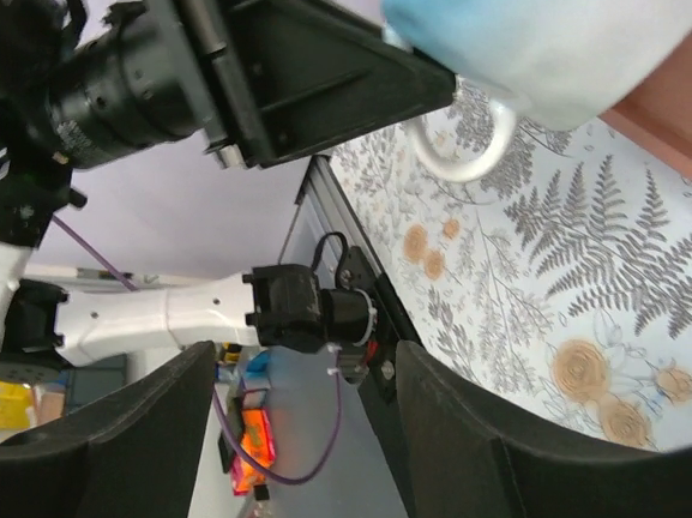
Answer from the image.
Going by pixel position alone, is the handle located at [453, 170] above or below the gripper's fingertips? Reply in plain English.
The handle located at [453, 170] appears above the gripper's fingertips in the photo.
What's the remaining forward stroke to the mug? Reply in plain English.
The forward offset of the mug from the gripper's fingertips along the gripper's pointing direction is 2.9 inches.
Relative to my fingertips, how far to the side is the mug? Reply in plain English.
The horizontal offset in the image from the tool tip to the mug is 3.1 inches to the right.
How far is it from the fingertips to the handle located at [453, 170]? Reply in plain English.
The handle located at [453, 170] sits 4.5 inches from the gripper's fingertips.
